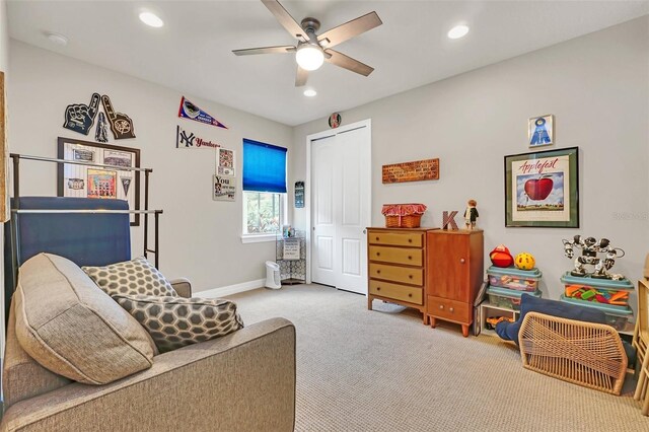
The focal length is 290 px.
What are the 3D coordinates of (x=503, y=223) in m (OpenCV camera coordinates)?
(1.78, 0.08, 2.93)

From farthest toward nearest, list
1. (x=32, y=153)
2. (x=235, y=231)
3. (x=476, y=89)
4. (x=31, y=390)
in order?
(x=235, y=231) → (x=476, y=89) → (x=32, y=153) → (x=31, y=390)

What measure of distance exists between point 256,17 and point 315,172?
2.63 meters

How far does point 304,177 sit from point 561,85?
10.9 ft

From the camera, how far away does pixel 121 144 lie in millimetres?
3141

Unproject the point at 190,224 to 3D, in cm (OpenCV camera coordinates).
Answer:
(-168, 11, 368)

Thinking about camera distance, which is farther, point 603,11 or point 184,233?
point 184,233

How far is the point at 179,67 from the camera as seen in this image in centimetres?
301

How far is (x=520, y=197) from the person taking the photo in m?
2.82

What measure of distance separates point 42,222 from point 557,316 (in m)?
3.53

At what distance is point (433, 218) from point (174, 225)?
10.1 ft

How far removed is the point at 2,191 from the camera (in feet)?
3.70

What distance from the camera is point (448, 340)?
8.64 ft

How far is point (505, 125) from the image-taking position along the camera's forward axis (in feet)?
9.56

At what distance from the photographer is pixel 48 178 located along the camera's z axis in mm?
2705

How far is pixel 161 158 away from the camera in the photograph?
11.3 ft

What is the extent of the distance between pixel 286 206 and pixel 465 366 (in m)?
3.50

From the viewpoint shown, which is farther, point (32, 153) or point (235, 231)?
point (235, 231)

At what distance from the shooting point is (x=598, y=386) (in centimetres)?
187

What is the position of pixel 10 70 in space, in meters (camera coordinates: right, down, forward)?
(-2.65, -1.23, 2.49)

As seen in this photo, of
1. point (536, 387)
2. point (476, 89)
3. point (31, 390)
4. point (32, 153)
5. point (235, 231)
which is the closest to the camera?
point (31, 390)

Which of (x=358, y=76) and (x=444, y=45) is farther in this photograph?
(x=358, y=76)

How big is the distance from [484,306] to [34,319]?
10.0 feet
